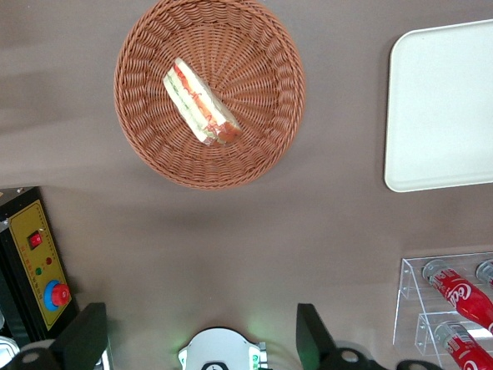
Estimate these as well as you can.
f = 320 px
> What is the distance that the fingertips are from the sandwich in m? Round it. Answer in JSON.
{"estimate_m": 0.35}
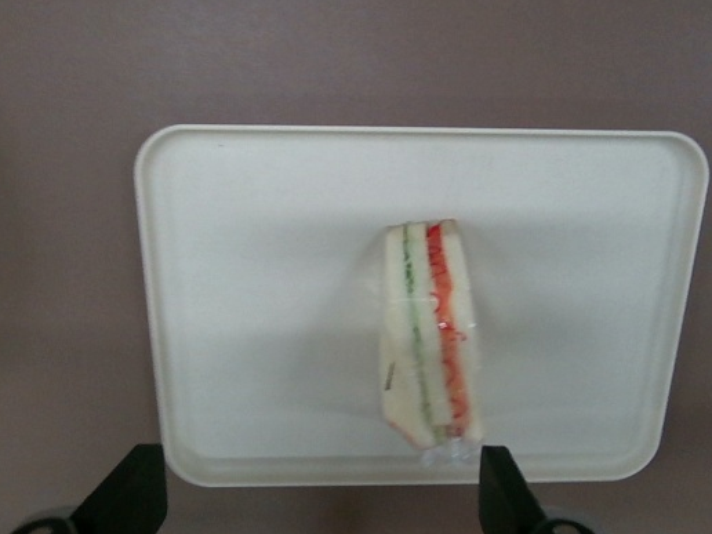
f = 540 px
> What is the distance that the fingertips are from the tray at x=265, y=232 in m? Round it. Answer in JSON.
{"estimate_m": 0.23}
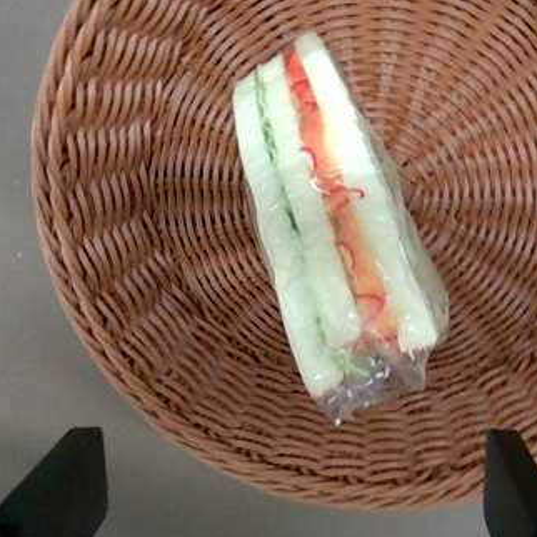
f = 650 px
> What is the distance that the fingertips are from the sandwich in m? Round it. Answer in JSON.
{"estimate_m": 0.08}
